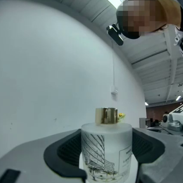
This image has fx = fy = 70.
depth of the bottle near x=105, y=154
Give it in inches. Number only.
1.9

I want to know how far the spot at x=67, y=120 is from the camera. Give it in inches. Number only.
15.2

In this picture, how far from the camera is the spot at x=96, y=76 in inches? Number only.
24.8

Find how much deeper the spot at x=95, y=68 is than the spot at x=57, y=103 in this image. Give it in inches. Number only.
10.3

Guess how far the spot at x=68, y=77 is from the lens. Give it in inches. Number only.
18.3

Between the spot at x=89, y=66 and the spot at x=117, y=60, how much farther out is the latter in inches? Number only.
16.4

